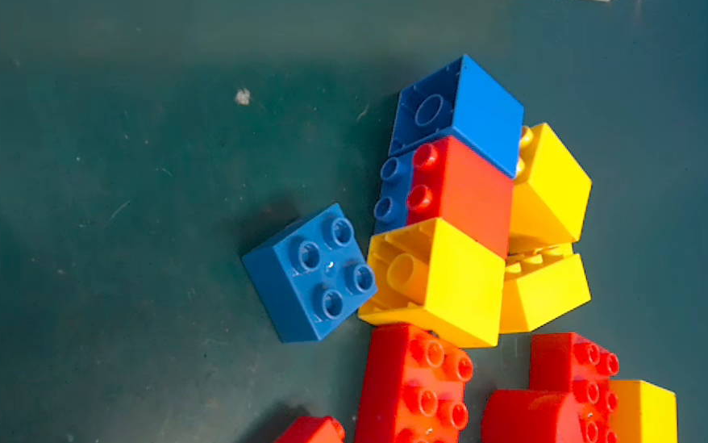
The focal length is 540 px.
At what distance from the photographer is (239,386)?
0.551 feet

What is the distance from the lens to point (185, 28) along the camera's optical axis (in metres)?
0.175

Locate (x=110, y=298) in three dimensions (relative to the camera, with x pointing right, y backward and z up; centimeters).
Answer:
(-6.9, -14.3, -2.1)

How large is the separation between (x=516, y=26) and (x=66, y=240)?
0.840 feet

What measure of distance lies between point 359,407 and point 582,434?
0.110m

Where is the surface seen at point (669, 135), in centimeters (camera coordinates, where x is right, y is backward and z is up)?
(19.7, -41.9, 5.1)

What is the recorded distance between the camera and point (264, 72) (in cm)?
19.5

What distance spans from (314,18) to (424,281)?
10.2 centimetres

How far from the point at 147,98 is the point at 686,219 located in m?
0.374

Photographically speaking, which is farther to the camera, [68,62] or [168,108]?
[168,108]

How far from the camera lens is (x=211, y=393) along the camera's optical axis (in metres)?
0.160

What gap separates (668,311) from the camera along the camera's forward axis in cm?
37.8

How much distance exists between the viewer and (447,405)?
0.201 metres

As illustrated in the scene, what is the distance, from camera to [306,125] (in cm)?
20.4

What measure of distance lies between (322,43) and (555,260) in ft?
0.413

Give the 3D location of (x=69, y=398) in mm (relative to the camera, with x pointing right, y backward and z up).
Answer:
(-76, -131, -44)

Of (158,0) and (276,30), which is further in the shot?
(276,30)

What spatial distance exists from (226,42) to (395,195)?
3.25 inches

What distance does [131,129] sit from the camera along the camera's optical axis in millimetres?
155

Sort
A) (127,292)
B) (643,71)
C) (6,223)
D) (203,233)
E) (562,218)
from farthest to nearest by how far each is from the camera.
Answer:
(643,71)
(562,218)
(203,233)
(127,292)
(6,223)

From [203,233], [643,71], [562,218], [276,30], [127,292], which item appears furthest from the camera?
[643,71]

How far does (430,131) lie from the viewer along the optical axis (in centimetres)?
22.3

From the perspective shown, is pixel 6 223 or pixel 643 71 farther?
pixel 643 71
